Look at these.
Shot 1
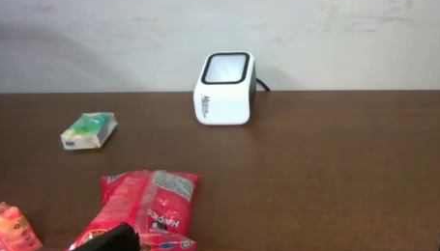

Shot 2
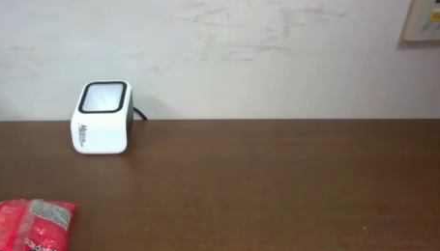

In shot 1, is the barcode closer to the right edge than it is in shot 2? Yes.
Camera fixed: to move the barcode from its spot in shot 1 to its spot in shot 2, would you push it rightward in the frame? No.
